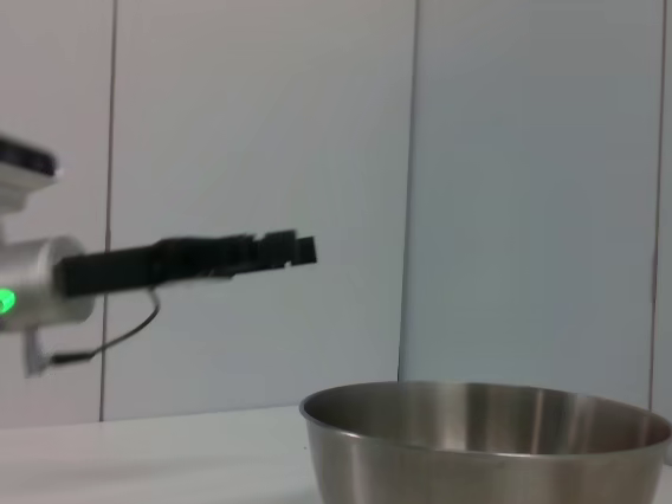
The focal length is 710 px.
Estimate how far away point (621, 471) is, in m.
0.362
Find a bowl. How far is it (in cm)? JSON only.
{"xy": [440, 473], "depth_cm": 35.4}
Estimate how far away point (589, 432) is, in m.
0.505
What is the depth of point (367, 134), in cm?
97.8
